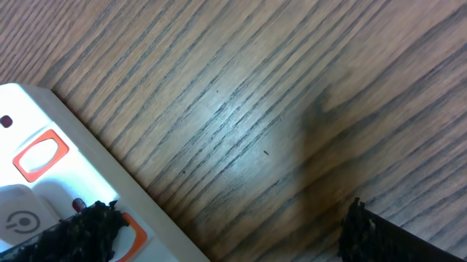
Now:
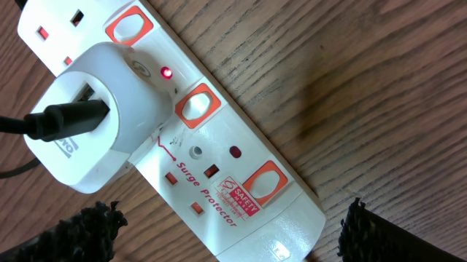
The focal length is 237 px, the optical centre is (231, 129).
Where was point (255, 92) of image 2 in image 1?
[198, 208]
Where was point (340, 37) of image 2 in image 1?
[285, 138]
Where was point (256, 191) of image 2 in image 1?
out of view
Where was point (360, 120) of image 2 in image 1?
[330, 235]
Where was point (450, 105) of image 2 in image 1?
[437, 210]
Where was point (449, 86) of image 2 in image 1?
[428, 186]
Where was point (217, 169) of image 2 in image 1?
out of view
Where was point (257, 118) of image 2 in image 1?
[205, 239]
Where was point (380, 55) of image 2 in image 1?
[335, 155]
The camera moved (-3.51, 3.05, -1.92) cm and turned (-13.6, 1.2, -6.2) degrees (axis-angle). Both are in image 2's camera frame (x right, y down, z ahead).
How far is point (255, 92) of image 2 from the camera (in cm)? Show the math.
Same point in image 1: (198, 208)
Lens distortion: small
With the camera's turn undone = (198, 208) rotated by (13.6, -1.2, 6.2) degrees = (190, 145)
Shift in x = 190 - 255 = -65 px
Pixels from centre = 190 - 231 = -41 px
Depth = (focal length * move right - pixels from centre * move ahead) / shift = (237 * (-3.51) - (-41) * (-1.92)) / (-65) = (-831.87 - 78.72) / (-65) = -910.59 / (-65) = 14.0 cm
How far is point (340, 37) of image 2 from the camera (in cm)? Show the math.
Same point in image 1: (285, 138)
Lens distortion: small
With the camera's turn undone = (285, 138) rotated by (13.6, -1.2, 6.2) degrees = (282, 87)
Shift in x = 282 - 340 = -58 px
Pixels from centre = 282 - 231 = 51 px
Depth = (focal length * move right - pixels from centre * move ahead) / shift = (237 * (-3.51) - 51 * (-1.92)) / (-58) = (-831.87 - (-97.92)) / (-58) = -733.95 / (-58) = 12.7 cm
